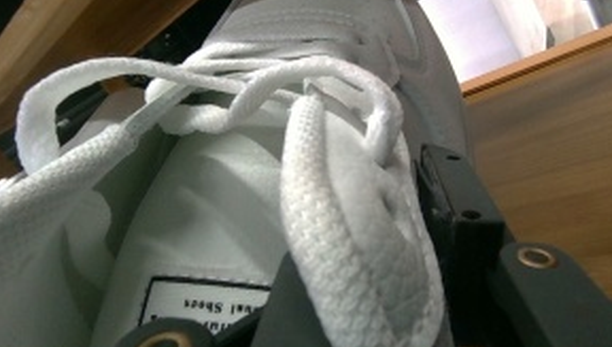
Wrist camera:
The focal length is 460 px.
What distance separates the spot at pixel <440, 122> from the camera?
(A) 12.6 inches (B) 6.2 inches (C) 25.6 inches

(B) 6.2 inches

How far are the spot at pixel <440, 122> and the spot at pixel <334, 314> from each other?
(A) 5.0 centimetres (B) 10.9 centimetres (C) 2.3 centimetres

(B) 10.9 centimetres

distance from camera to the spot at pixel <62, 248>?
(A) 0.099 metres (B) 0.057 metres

(A) 0.099 metres

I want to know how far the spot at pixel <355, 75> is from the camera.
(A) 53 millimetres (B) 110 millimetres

(B) 110 millimetres

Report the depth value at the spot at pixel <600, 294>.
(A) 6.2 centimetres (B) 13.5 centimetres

(A) 6.2 centimetres

